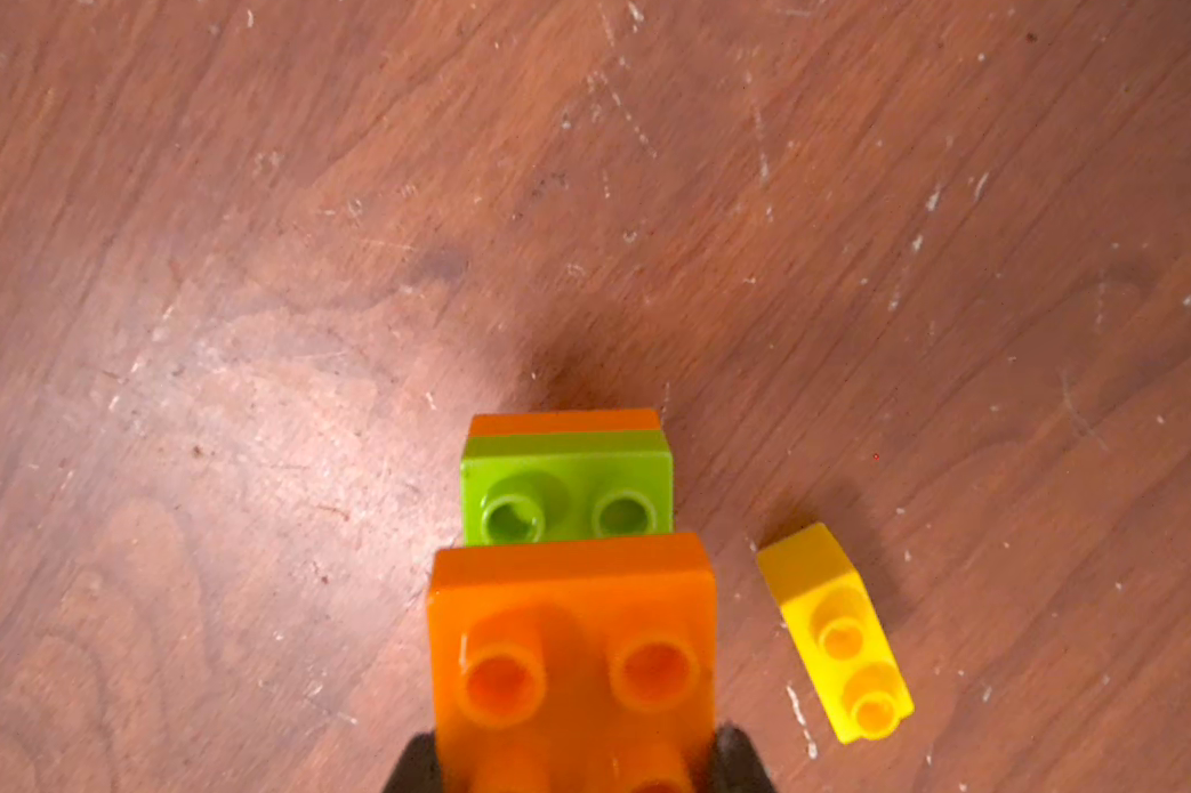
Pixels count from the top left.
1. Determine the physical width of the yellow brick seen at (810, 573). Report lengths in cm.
The yellow brick seen at (810, 573) is approximately 1.5cm in width.
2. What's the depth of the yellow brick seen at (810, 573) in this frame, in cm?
The depth at the yellow brick seen at (810, 573) is 14.6cm.
